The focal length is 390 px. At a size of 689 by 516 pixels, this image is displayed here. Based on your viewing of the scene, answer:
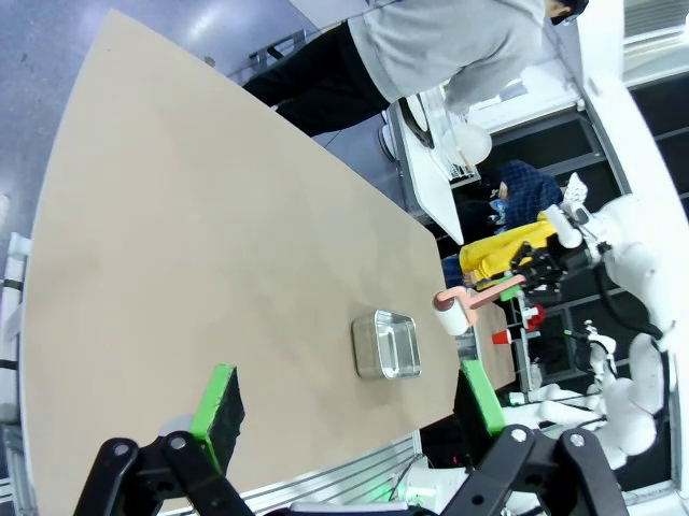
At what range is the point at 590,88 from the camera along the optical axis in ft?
12.509

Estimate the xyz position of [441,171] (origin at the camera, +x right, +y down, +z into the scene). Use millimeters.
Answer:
(475, -448, 1819)

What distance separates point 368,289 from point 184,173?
0.452 m

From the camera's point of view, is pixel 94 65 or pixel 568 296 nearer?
pixel 94 65

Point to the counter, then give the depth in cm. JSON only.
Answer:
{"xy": [194, 247], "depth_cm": 43.2}

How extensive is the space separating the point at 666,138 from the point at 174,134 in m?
5.159

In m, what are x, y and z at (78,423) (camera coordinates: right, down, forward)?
(-0.225, 0.135, 0.258)

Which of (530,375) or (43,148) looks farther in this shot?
(530,375)

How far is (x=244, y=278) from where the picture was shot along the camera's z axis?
492mm

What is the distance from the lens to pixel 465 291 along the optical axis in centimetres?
65.3

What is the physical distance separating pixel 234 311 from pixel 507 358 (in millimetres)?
2598

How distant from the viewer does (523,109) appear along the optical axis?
4.474 m

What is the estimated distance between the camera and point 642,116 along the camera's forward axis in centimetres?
350.2

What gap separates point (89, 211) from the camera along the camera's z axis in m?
0.323

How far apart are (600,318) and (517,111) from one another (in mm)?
2817

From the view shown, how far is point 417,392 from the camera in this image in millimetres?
855

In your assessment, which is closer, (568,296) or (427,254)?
(427,254)

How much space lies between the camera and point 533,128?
14.953ft
